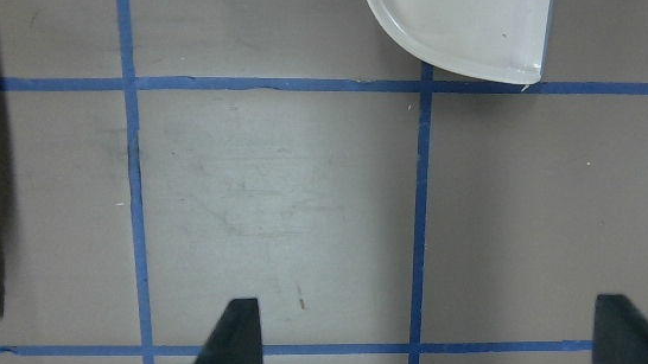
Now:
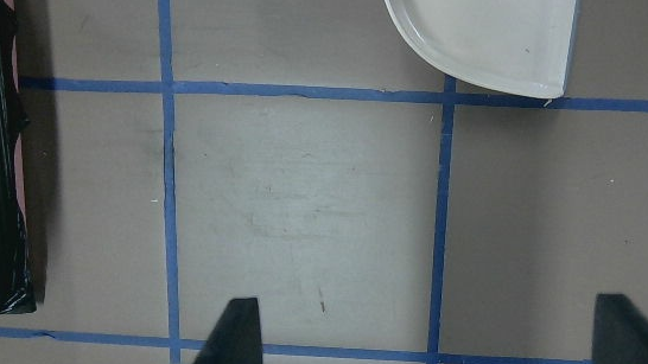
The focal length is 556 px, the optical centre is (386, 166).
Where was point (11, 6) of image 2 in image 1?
out of view
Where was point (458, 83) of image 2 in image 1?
[436, 71]
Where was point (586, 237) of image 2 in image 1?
[565, 221]
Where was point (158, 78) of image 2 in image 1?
[118, 75]
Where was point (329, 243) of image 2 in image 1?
[308, 239]
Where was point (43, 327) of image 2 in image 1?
[4, 343]
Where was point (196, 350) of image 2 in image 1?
[172, 356]
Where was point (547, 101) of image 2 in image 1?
[525, 86]
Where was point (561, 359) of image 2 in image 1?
[543, 342]
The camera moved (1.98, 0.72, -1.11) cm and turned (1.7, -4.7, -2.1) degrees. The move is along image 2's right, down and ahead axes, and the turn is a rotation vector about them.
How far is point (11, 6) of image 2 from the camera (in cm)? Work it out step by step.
Same point in image 1: out of view, so can't triangulate
Depth by eye ≈ 45.9 cm
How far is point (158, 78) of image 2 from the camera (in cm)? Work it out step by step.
Same point in image 1: (118, 75)
Lens distortion: small
Corrected for the turn = (118, 75) rotated by (-1.7, 4.7, 2.1) degrees = (176, 86)
Shift in x = 176 - 158 = 18 px
Pixels from centre = 176 - 386 = -210 px
Depth = (focal length × move right - pixels from centre × move ahead) / shift = (556 × 1.98 - (-210) × (-1.11)) / 18 = (1100.88 - 233.1) / 18 = 867.78 / 18 = 48.2 cm
